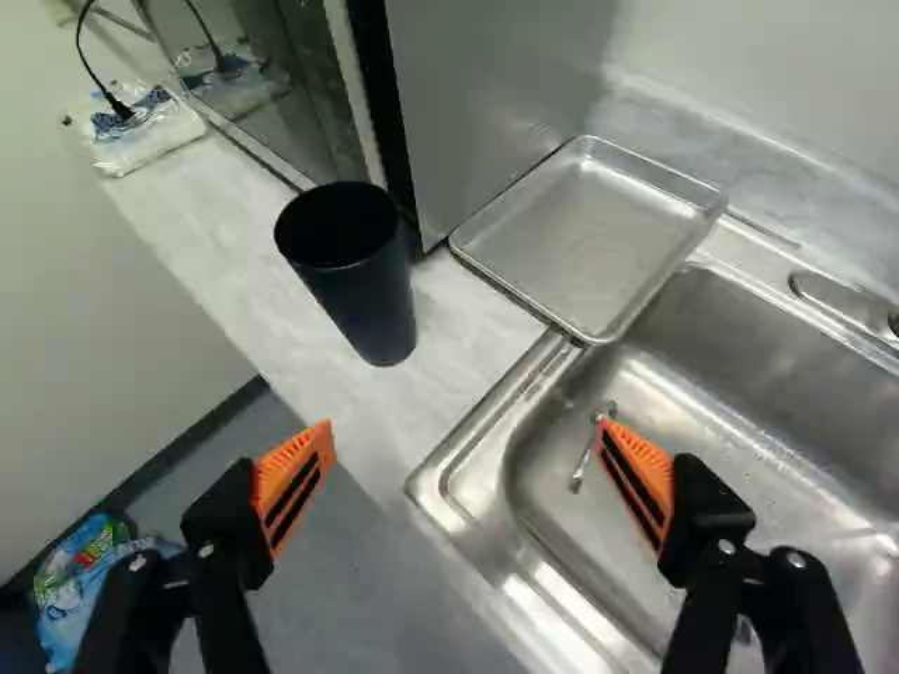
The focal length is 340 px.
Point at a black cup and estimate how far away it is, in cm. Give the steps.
Location: (377, 306)
Opposite edges: (319, 302), (404, 237)
Size in pixels = sqrt((404 - 319)^2 + (302 - 237)^2) = 107 px
True size ≈ 8.1 cm
Depth = focal length * true size / size in pixels = 340 * 8.1 / 107 = 25.7 cm
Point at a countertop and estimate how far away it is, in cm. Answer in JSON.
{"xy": [184, 230], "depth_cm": 46.8}
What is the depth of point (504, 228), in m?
0.457
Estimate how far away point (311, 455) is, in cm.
15.7
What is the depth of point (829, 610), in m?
0.084
